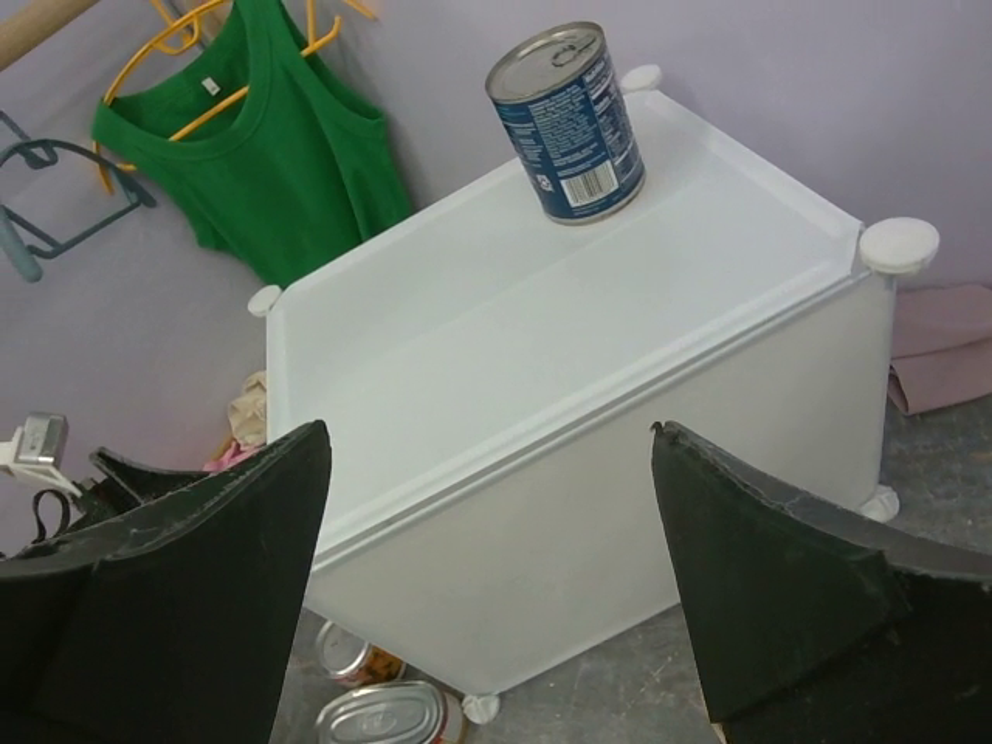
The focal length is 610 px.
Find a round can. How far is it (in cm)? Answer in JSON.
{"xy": [552, 89], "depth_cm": 37.5}
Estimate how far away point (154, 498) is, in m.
0.441
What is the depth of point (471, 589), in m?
0.420
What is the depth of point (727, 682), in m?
0.104
